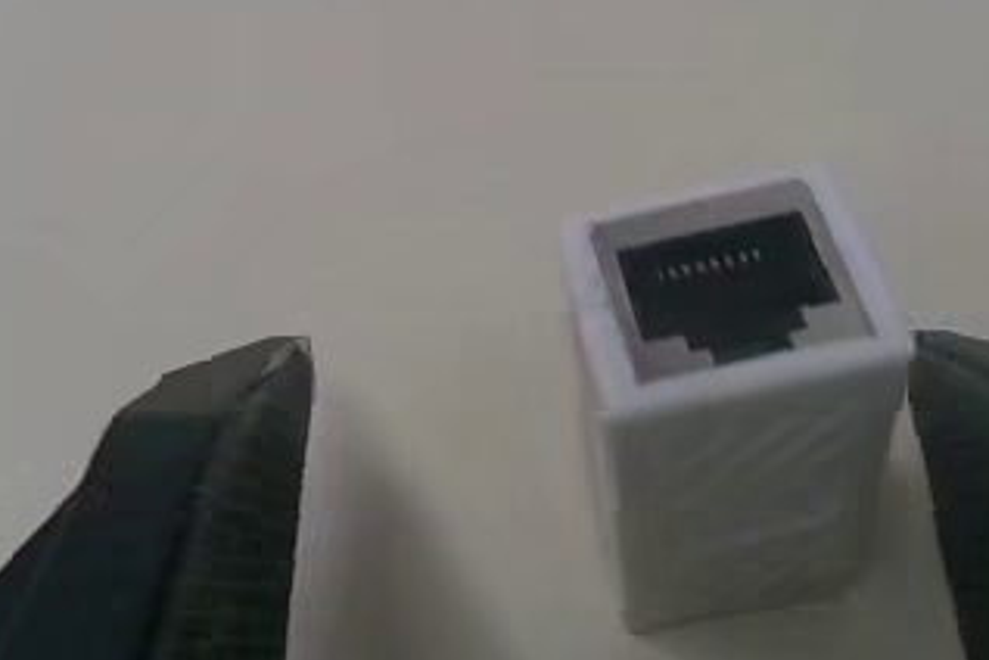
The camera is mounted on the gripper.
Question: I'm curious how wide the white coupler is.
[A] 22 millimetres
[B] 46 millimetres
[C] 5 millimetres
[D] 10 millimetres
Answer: [A] 22 millimetres

